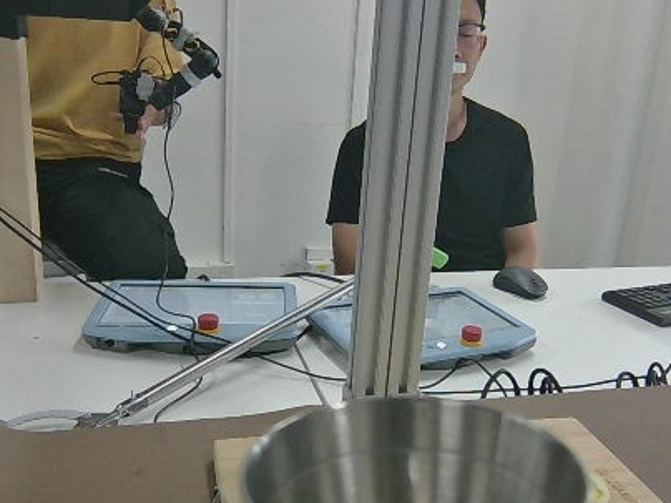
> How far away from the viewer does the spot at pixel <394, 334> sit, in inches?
That's 26.7 inches.
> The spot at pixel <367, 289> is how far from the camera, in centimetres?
Depth: 66.1 centimetres.
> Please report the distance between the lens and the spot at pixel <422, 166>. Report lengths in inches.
25.3 inches.
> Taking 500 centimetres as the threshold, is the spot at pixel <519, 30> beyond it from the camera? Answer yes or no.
No
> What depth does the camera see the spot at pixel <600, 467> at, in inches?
Its depth is about 24.2 inches.
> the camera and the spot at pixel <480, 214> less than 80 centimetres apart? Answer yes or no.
No
